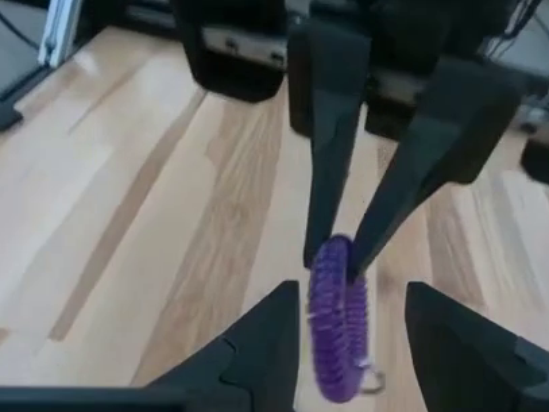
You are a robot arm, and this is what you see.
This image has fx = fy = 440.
The estimated depth of the purple coil from the camera is five inches.
